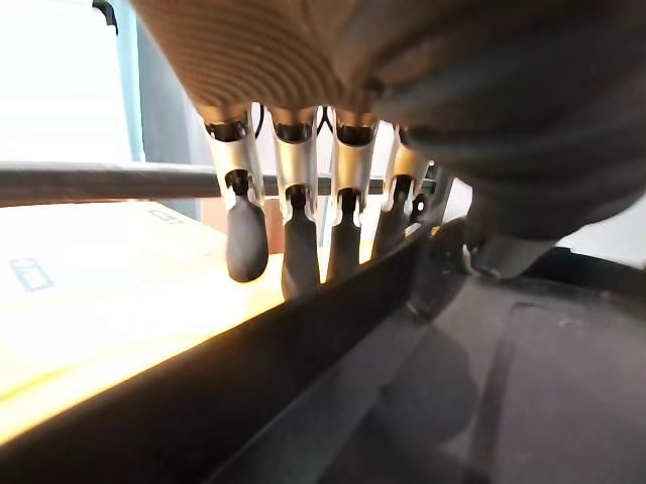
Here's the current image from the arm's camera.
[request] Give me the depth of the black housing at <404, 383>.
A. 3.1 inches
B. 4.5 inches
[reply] B
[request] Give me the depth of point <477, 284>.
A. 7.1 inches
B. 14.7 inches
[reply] A
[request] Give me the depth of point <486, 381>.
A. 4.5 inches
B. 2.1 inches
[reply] A
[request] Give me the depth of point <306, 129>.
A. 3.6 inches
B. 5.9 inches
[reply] A
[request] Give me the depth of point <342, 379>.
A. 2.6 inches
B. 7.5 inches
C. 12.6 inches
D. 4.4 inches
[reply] D
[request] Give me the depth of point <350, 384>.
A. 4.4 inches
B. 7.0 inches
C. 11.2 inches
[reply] A
